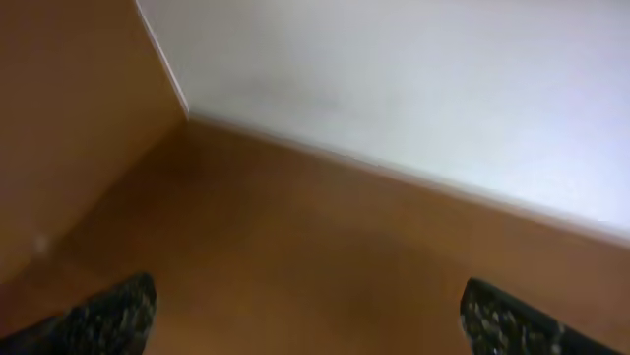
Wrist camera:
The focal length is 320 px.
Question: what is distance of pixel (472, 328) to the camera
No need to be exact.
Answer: About 9 centimetres from the camera.

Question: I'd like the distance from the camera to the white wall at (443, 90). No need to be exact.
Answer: It's 49 centimetres away.

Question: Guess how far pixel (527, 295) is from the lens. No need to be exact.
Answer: About 50 centimetres.

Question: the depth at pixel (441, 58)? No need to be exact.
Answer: 45 centimetres, roughly.

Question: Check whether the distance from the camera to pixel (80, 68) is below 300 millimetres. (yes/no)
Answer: No

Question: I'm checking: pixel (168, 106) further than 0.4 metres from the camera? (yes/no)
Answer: Yes

